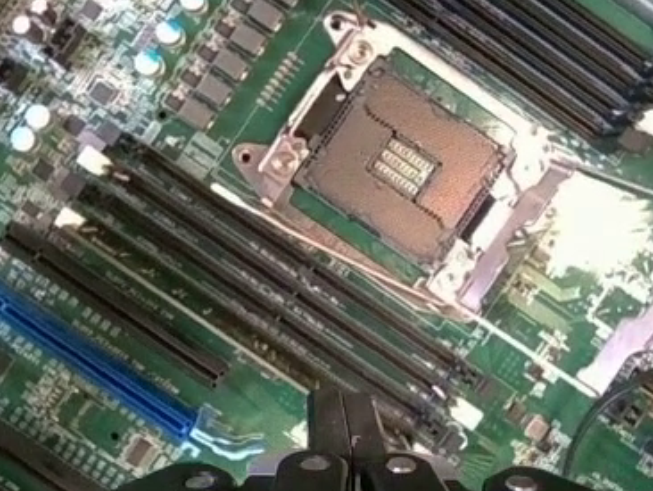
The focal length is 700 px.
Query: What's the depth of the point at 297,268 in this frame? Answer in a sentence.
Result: The point at 297,268 has a depth from the camera of 24.2 cm.
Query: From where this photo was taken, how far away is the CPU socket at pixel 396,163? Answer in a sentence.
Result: The camera sees the CPU socket at pixel 396,163 at a depth of 24.5 cm.
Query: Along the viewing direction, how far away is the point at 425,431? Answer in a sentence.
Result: The range from the camera to the point at 425,431 is 24.4 cm.
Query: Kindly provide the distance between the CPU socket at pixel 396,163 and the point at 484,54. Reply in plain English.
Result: Straight-line distance, the CPU socket at pixel 396,163 to the point at 484,54: 4.8 cm.
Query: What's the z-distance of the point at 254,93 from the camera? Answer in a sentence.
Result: The point at 254,93 appears at a camera distance of 24.1 cm.
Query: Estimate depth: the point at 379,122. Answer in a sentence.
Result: The point at 379,122 has a depth from the camera of 24.3 cm.
